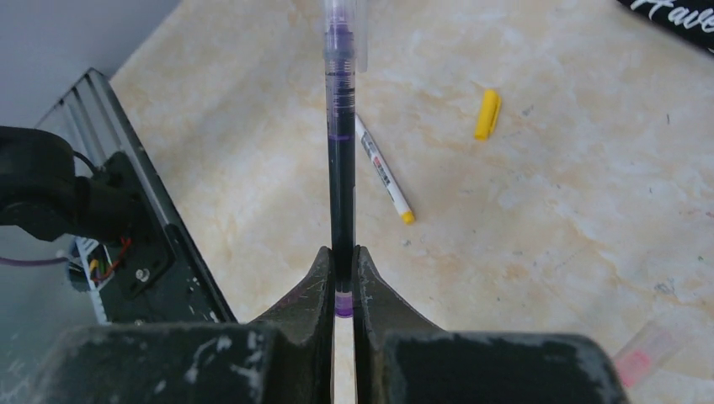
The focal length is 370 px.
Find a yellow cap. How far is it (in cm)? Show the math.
Pixel: (492, 100)
Edge pixels: (482, 140), (494, 90)
Size in pixels = sqrt((494 - 482)^2 + (140 - 90)^2) = 51 px
True size: about 4.3 cm
Depth = focal length * true size / size in pixels = 370 * 4.3 / 51 = 31.2 cm
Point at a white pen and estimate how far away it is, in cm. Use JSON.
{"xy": [380, 168], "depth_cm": 31.8}
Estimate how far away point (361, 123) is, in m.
0.346
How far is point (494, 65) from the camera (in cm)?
31.6
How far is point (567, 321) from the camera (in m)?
0.241
